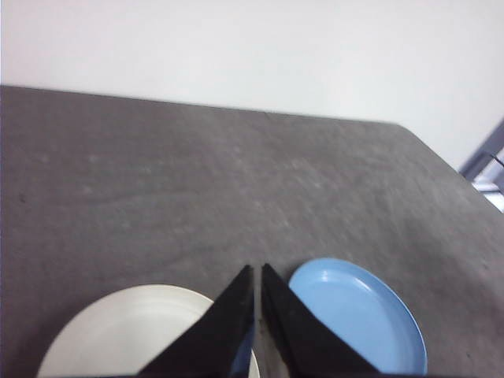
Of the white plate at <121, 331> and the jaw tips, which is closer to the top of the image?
the jaw tips
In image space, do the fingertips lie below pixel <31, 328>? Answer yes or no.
no
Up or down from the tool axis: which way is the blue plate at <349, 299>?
down
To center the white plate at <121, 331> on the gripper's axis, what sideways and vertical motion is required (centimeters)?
14.4 cm left, then 20.1 cm down
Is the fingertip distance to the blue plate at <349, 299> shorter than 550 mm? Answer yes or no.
yes
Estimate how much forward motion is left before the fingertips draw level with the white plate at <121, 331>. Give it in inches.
7.7 in
